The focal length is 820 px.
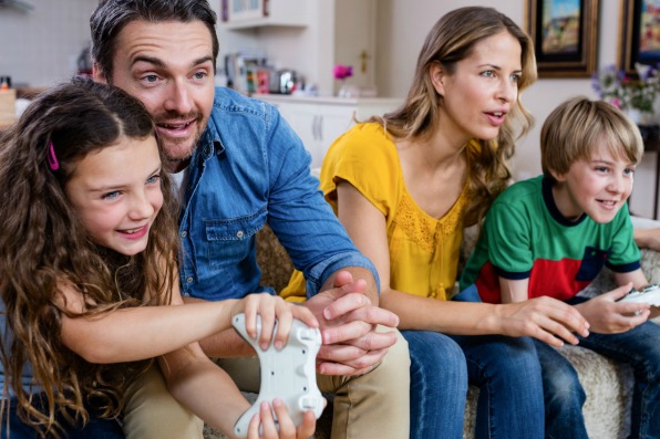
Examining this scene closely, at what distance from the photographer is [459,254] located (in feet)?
6.55

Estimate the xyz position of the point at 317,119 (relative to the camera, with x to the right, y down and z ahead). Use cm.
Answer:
(-9, -68, 559)

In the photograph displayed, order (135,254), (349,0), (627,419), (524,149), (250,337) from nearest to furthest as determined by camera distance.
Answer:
(250,337), (135,254), (627,419), (524,149), (349,0)

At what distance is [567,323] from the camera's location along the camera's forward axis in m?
1.48

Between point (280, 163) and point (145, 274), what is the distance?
15.2 inches

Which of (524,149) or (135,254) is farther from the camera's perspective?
(524,149)

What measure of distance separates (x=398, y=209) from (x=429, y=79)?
0.97 ft

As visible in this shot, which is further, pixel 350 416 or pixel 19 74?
pixel 19 74

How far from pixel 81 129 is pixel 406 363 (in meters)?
0.63

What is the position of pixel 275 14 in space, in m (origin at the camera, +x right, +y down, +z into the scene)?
(-0.40, -1.52, 6.13)

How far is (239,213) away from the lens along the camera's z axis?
1.54 metres

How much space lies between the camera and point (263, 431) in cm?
108

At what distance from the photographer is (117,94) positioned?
4.14ft

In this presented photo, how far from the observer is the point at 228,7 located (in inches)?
274

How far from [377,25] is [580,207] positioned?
532cm

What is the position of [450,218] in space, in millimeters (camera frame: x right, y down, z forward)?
(268, -2, 1811)

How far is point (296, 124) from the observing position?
5875 mm

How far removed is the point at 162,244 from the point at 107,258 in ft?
0.28

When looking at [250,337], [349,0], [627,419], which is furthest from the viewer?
[349,0]

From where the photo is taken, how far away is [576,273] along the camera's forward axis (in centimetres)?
185

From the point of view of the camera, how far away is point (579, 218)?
179 centimetres

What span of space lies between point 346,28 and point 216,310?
5.88 metres
